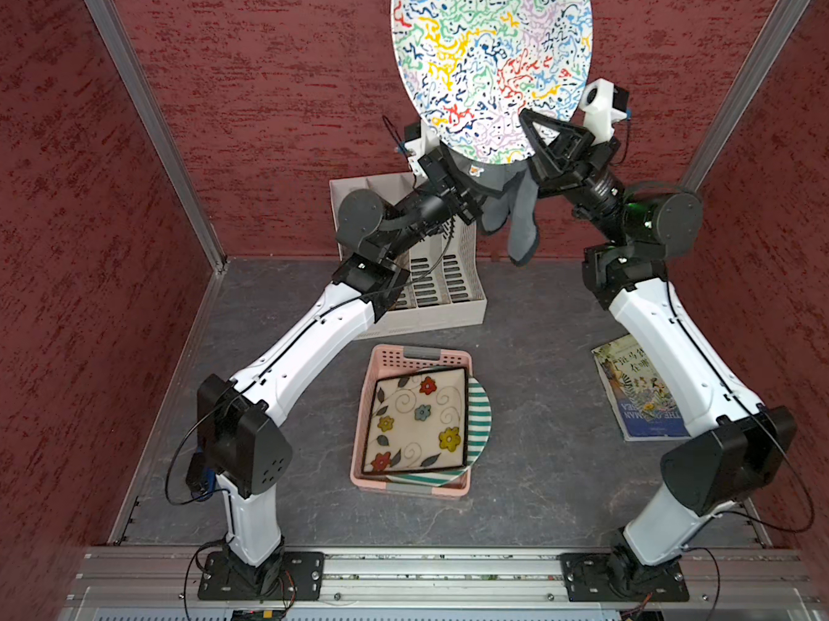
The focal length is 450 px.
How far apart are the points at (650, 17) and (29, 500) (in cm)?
128.6
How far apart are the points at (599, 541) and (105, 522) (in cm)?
91.1
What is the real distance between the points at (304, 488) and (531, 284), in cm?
73.8
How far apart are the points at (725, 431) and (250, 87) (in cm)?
96.3
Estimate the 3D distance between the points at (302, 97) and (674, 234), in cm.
75.5
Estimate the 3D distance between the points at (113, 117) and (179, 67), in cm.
15.9
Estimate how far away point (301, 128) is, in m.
0.966
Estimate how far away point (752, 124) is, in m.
0.889
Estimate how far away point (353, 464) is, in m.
0.795
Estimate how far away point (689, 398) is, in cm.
48.1
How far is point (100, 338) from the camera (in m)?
0.805
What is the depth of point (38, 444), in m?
0.674
